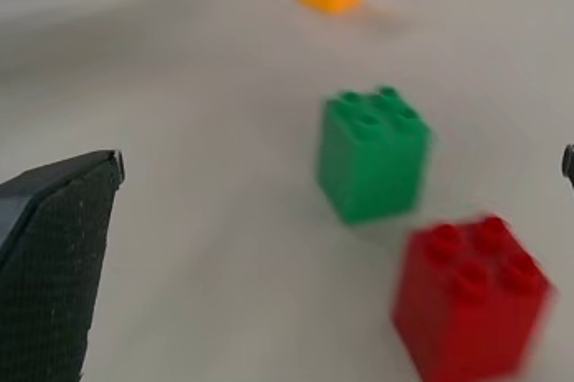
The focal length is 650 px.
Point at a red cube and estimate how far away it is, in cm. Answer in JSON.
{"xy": [475, 292], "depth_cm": 16.2}
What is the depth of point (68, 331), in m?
0.081
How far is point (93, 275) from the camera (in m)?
0.090
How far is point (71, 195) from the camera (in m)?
0.082
